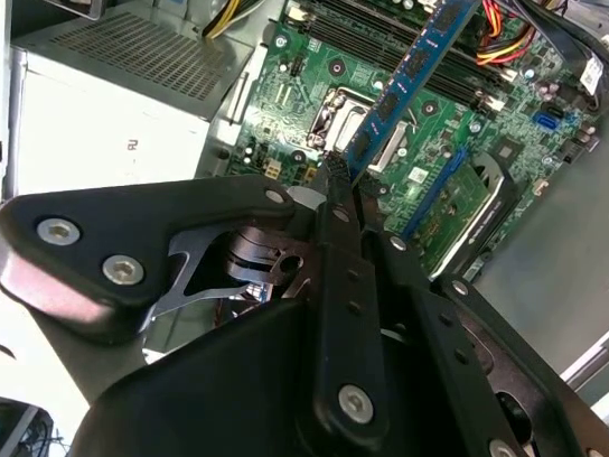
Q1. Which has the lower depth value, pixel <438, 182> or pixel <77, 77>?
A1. Pixel <77, 77>

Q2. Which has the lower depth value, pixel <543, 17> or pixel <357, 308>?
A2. Pixel <357, 308>

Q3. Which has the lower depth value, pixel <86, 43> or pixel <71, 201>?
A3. Pixel <71, 201>

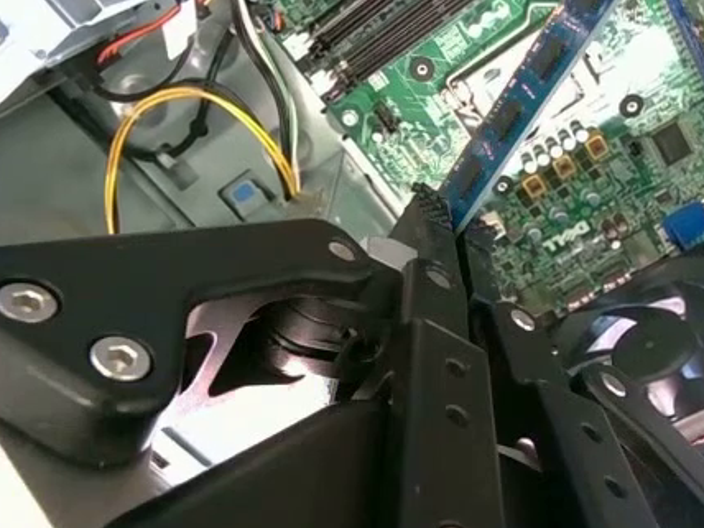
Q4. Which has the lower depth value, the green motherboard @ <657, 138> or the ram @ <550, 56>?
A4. The ram

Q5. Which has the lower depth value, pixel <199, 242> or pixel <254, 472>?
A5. Pixel <254, 472>

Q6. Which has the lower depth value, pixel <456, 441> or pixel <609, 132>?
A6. Pixel <456, 441>

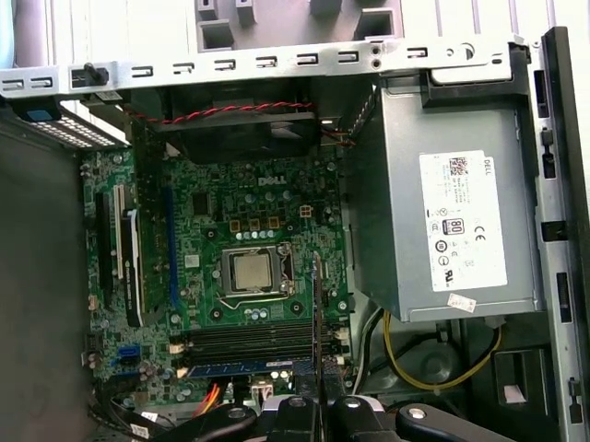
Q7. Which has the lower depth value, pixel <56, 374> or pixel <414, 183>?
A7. Pixel <414, 183>

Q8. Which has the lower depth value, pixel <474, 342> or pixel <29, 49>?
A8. Pixel <474, 342>

